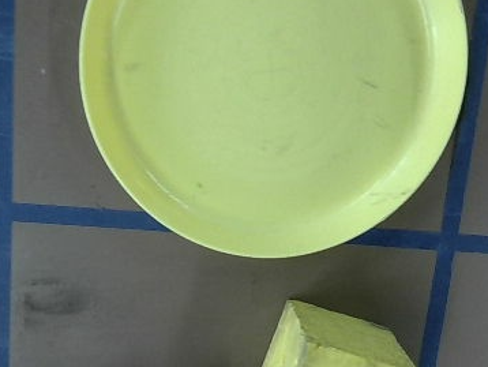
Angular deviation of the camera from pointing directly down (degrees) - 9 degrees
